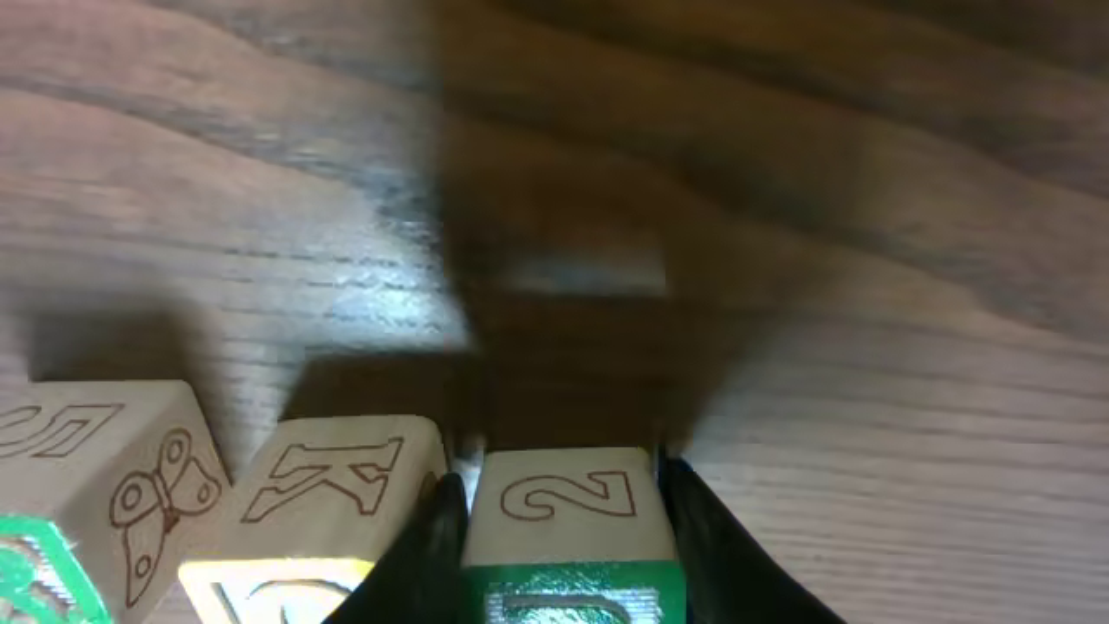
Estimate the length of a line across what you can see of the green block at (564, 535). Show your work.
True span ≈ 2.9 cm
Edges: (468, 535), (673, 535)
Span in the image = 673 − 468 = 205 px
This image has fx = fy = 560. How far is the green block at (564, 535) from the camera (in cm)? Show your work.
Distance from the camera = focal length × true span / span in the image = 560 × 2.9 / 205 = 7.9 cm
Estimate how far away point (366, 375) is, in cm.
9.5
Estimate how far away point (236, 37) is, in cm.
7.2
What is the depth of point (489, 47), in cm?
7.2
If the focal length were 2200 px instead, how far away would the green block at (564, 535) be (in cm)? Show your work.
Distance from the camera = focal length × true span / span in the image = 2200 × 2.9 / 205 = 31.1 cm
